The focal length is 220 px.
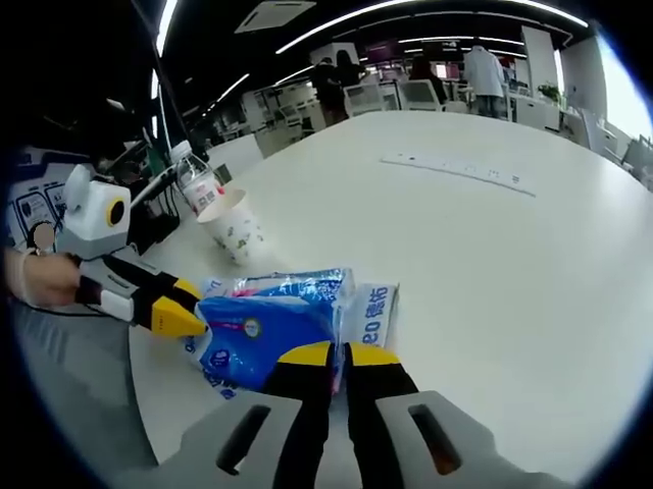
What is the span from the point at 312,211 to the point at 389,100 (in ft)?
11.12

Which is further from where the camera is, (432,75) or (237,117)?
(237,117)

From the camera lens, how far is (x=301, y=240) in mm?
268

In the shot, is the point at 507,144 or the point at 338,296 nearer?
the point at 338,296

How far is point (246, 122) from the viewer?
452.2 centimetres

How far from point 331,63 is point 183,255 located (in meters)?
3.25

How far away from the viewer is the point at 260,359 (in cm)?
13.5

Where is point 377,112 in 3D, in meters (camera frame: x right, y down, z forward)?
(0.195, -0.653, 0.884)

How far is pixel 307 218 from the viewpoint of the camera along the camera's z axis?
0.30 meters

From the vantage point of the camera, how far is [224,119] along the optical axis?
14.032ft

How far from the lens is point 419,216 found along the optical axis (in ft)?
0.80

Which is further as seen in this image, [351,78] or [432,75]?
[351,78]

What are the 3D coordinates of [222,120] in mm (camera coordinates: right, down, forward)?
(-2919, -3257, 4266)

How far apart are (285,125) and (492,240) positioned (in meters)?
5.31

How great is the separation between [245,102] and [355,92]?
372.0 cm

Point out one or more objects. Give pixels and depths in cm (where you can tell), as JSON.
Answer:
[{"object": "crinkly blue tissue pack", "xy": [266, 324], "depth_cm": 14.7}, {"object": "water bottle", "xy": [196, 183]}, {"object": "paper cup", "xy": [233, 230], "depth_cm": 22.3}, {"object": "white table", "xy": [511, 275], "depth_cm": 15.0}, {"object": "long thin strip", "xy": [458, 171], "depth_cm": 30.2}]

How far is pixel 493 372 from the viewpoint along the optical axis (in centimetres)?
10.2

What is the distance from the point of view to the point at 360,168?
390 millimetres
